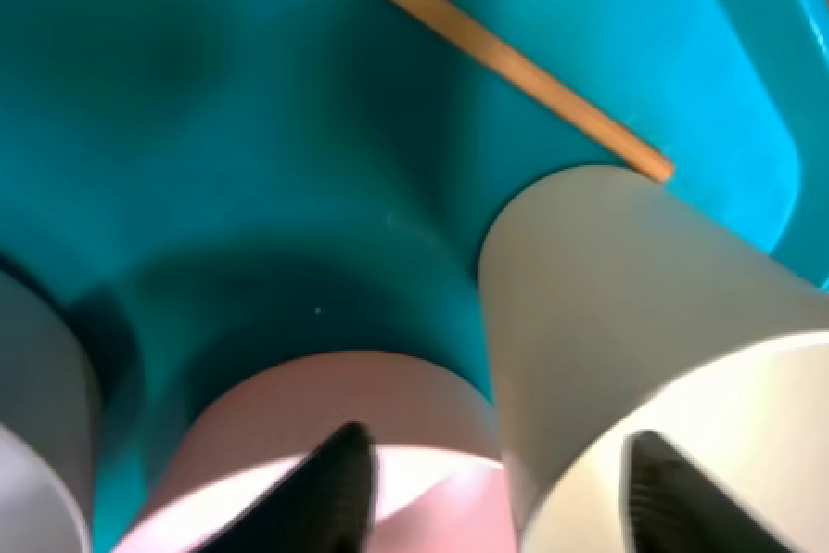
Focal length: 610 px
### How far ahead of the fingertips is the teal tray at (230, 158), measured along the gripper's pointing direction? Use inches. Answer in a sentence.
The approach-axis offset between the TCP and the teal tray is 2.3 inches.

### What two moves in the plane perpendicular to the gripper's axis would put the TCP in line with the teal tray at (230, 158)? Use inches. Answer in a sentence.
The sideways and vertical offset from the gripper's axis to the teal tray at (230, 158) is 2.4 inches left and 1.2 inches up.

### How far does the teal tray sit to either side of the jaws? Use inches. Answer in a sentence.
Taken left-right from the claw, the teal tray is located 2.4 inches left.

